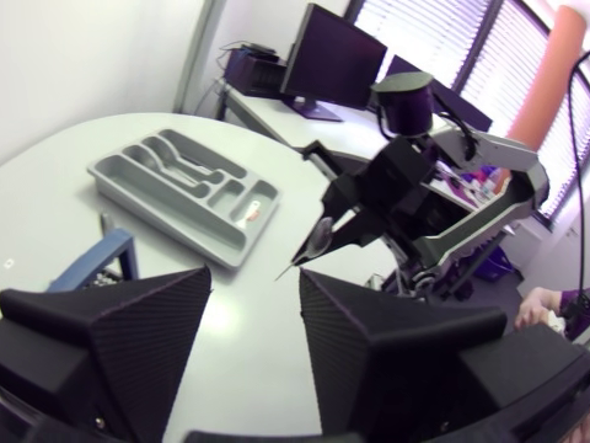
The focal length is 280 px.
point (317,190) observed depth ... 814 mm.
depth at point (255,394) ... 327 mm.
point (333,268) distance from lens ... 583 mm.
